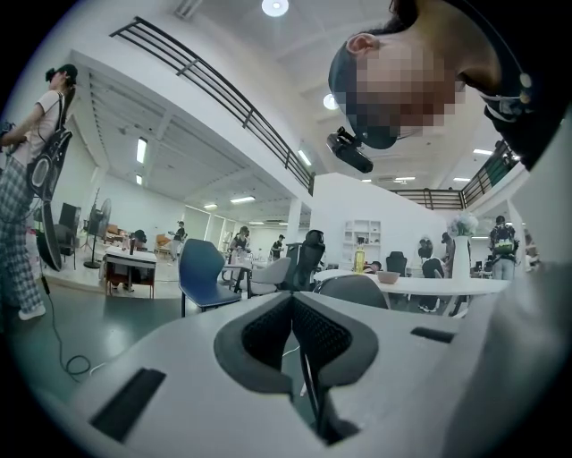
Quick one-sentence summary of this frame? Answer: A wide fisheye view from a gripper in a large white indoor workspace with chairs, tables and several people wearing gear, one of them leaning in close with their face blurred.
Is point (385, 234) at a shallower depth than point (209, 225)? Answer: yep
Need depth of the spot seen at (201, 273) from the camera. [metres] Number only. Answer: 1.01
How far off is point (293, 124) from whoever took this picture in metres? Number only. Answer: 3.71
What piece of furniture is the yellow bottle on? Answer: On the white table
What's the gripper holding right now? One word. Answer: Nothing
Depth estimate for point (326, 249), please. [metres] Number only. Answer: 3.51
